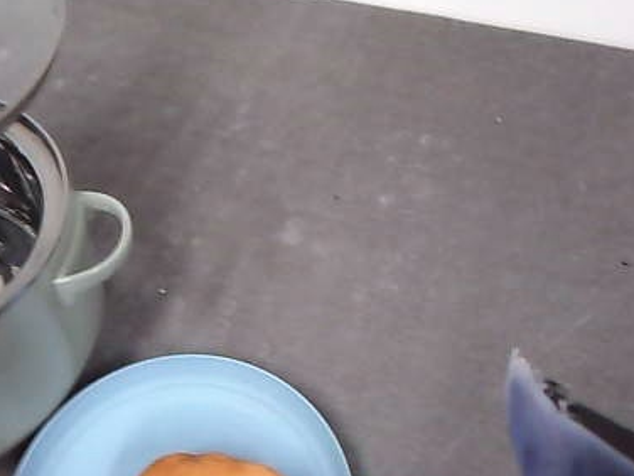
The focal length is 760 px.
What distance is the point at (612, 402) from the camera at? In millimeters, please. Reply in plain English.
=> The point at (612, 402) appears at a camera distance of 521 millimeters.
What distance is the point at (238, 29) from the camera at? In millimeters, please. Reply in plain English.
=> The point at (238, 29) appears at a camera distance of 779 millimeters.
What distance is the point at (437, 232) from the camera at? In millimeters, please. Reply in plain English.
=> The point at (437, 232) appears at a camera distance of 611 millimeters.
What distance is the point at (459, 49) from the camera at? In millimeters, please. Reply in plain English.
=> The point at (459, 49) appears at a camera distance of 772 millimeters.
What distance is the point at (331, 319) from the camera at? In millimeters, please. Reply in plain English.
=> The point at (331, 319) appears at a camera distance of 552 millimeters.
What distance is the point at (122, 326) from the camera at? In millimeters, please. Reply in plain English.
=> The point at (122, 326) appears at a camera distance of 536 millimeters.
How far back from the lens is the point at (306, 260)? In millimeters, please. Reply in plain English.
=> The camera is separated from the point at (306, 260) by 586 millimeters.
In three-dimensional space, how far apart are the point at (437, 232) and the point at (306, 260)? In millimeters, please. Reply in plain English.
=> The distance separating the point at (437, 232) and the point at (306, 260) is roughly 108 millimeters.
